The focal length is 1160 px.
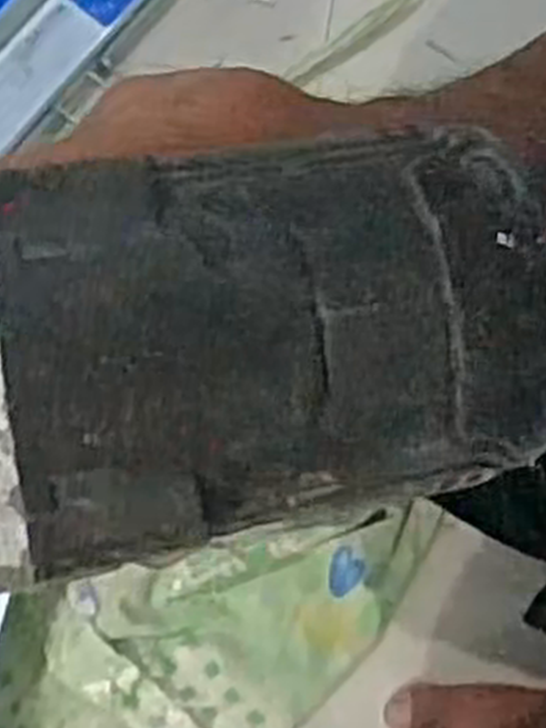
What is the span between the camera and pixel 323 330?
0.526 feet

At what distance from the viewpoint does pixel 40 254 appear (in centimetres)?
15.8

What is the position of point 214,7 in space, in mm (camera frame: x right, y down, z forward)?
(-51, -301, 960)

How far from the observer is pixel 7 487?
157 mm

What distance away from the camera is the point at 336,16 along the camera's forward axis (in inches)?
37.21

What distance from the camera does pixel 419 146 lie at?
7.01 inches

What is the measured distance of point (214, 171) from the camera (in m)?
0.172

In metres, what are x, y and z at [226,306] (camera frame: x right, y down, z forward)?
(-0.006, -0.008, 0.159)

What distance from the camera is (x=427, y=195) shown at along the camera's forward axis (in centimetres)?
17.1

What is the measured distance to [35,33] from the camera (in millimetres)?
972

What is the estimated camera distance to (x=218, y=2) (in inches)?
37.89
